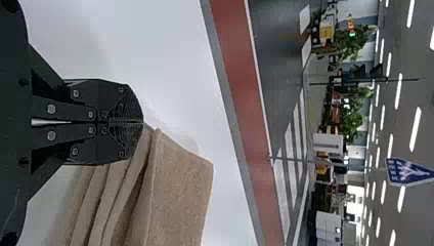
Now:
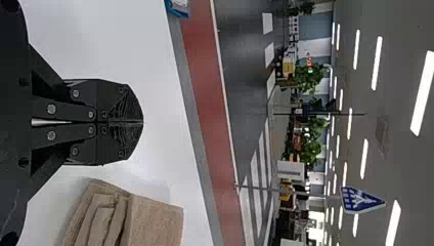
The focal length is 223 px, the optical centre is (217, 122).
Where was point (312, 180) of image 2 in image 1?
[351, 154]
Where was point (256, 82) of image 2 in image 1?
[289, 50]
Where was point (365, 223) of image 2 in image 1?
[413, 198]
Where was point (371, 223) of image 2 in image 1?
[420, 199]
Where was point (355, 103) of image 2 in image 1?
[407, 66]
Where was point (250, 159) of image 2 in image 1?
[284, 130]
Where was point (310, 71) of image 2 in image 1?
[352, 34]
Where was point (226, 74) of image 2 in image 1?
[257, 42]
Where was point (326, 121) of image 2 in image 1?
[369, 90]
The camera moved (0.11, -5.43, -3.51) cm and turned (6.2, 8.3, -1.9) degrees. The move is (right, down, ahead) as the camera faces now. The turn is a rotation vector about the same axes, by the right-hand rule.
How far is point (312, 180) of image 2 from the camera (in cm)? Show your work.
Same point in image 1: (351, 154)
Lens distortion: small
With the camera's turn undone = (351, 154) rotated by (-6.2, -8.3, 1.9) degrees = (311, 180)
Parallax in x = 311 - 312 = -1 px, too small to triangulate
Depth by eye ~ 1293.0 cm
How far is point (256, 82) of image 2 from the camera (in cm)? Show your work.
Same point in image 1: (289, 50)
Lens distortion: small
With the camera's turn undone = (289, 50) rotated by (-6.2, -8.3, 1.9) degrees = (255, 80)
Parallax in y = 80 - 82 = -2 px, too small to triangulate
Depth by eye ~ 532.5 cm
